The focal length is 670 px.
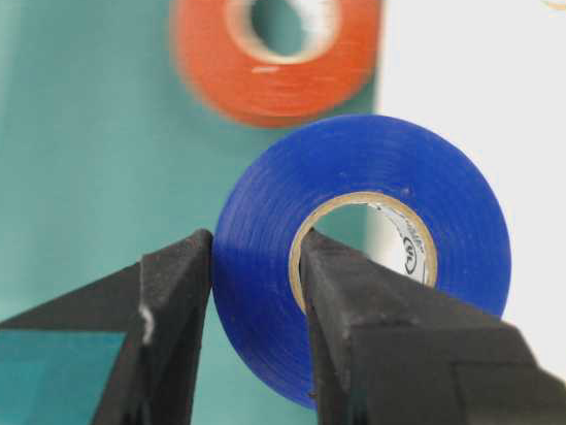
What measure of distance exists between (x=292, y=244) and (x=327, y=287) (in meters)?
0.043

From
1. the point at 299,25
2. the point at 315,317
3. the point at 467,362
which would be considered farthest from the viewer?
the point at 299,25

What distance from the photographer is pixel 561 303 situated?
27.1cm

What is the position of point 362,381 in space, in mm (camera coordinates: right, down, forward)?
(10, 22, 87)

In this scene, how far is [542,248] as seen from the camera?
10.79 inches

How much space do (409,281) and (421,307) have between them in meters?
0.015

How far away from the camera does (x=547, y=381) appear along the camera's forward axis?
7.7 centimetres

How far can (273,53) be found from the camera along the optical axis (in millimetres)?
259

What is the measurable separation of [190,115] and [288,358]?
0.123 metres

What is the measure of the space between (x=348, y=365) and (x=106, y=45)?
18.7cm

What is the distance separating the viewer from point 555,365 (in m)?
0.266

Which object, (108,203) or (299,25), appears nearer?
(108,203)

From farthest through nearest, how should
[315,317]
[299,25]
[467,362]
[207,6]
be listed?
[299,25], [207,6], [315,317], [467,362]

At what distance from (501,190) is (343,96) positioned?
0.079 m

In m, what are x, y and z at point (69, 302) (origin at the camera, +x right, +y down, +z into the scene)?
(-0.032, 0.013, 0.099)

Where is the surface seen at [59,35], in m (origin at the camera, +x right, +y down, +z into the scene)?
(-0.081, -0.064, 0.241)

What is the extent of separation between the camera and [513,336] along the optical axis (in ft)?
0.287

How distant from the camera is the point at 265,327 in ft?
0.499

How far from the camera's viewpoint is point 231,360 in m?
0.241

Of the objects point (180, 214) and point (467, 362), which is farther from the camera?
point (180, 214)

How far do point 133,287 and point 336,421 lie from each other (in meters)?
0.041

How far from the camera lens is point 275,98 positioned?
23.8 centimetres

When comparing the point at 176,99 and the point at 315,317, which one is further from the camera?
the point at 176,99
